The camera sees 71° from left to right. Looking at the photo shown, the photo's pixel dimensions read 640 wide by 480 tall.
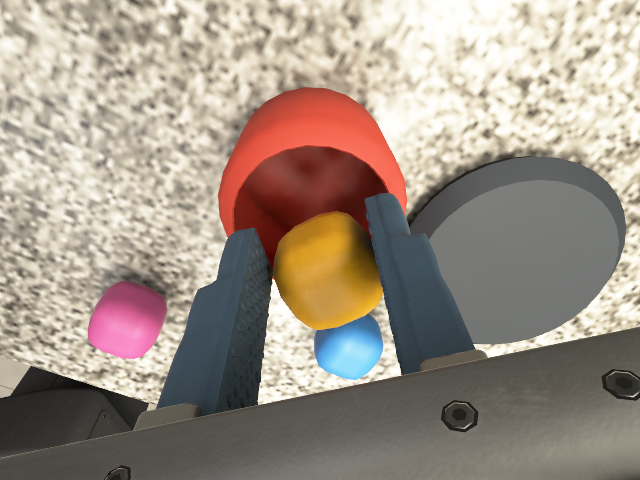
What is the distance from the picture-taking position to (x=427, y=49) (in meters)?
0.18

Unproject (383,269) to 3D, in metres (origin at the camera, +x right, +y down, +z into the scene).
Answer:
(0.016, 0.007, 0.112)

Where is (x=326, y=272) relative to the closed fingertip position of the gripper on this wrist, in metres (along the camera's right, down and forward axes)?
(0.003, 0.011, -0.020)

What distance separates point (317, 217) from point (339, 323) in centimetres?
3.6

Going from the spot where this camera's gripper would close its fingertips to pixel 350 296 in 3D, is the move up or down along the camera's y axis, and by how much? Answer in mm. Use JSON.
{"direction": "down", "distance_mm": 19}

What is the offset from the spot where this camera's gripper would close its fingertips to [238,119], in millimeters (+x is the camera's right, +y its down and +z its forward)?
(-35, -52, 43)

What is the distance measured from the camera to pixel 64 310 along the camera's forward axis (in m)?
0.25

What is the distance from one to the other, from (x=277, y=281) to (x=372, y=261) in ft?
0.10

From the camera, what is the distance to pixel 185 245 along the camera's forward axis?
0.23 metres

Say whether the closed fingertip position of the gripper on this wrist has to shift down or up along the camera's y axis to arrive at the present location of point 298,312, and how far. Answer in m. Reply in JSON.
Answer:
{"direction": "down", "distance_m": 0.025}

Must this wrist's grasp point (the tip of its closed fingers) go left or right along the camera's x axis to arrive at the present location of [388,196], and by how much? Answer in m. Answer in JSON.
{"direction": "right", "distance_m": 0.023}

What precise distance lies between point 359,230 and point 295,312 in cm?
3.4

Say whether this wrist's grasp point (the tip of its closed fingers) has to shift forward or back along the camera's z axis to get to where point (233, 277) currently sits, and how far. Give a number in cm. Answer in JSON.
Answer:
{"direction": "back", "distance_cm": 2.6}

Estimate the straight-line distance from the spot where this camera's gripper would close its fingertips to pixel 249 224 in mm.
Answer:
54

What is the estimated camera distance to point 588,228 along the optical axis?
212 millimetres

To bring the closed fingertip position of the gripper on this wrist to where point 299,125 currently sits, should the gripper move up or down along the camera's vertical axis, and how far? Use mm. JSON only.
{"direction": "up", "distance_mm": 37}

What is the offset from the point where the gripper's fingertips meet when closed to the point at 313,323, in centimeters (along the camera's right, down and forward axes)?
(-0.1, 2.9, -0.9)

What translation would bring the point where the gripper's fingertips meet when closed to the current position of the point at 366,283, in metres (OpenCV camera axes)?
(0.016, 0.015, -0.016)

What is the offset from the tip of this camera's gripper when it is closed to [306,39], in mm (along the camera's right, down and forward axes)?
(-4, -80, 26)

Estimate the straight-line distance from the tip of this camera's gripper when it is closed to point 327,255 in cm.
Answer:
2.1
